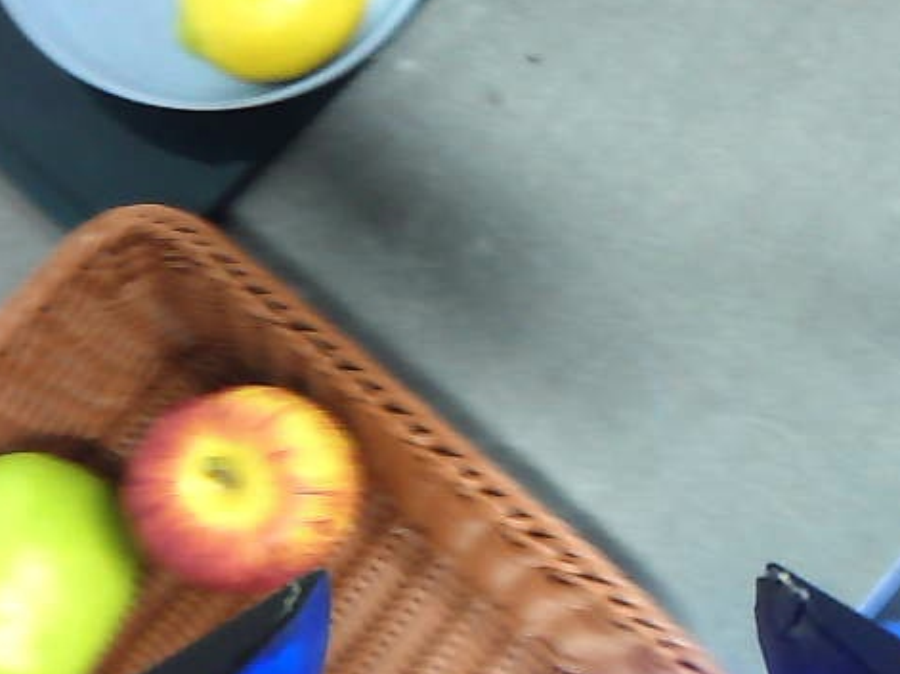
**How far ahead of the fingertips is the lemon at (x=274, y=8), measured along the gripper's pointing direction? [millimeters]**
253 mm

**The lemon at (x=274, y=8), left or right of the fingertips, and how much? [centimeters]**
10.4 cm to the left

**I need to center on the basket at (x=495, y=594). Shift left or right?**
Left

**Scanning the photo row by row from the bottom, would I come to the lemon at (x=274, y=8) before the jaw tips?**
No

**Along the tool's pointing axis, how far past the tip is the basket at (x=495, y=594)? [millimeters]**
175 mm

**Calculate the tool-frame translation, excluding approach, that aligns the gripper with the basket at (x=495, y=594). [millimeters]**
19 mm to the left, 108 mm down

